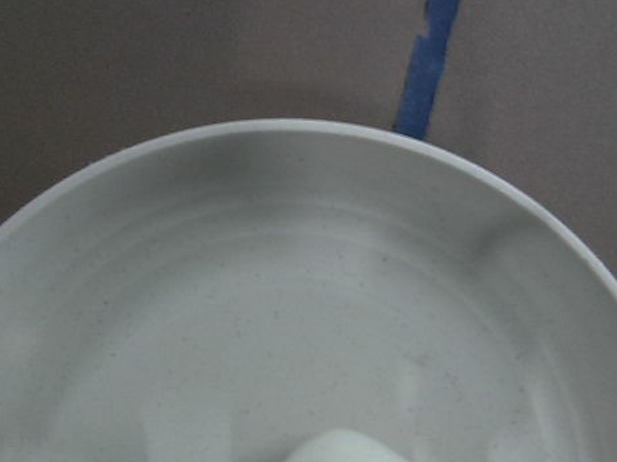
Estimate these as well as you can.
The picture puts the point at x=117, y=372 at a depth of 0.177m.
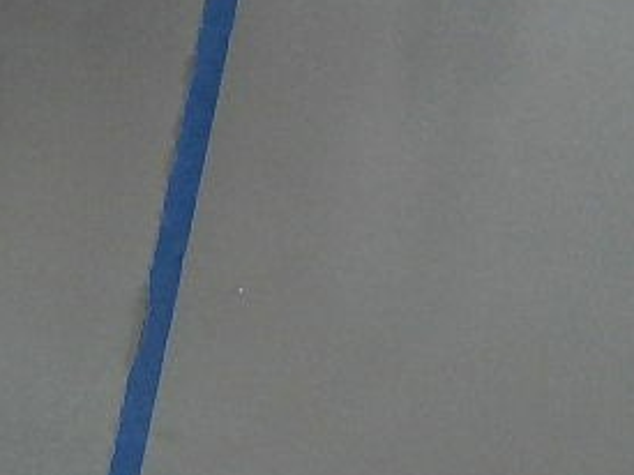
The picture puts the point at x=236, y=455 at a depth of 0.352m.
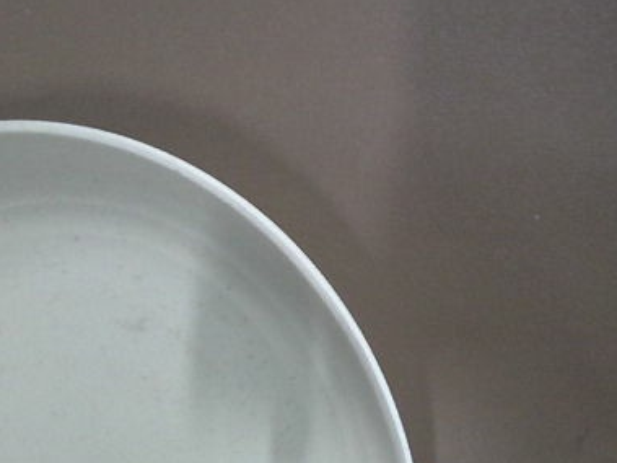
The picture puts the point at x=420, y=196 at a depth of 0.193m.
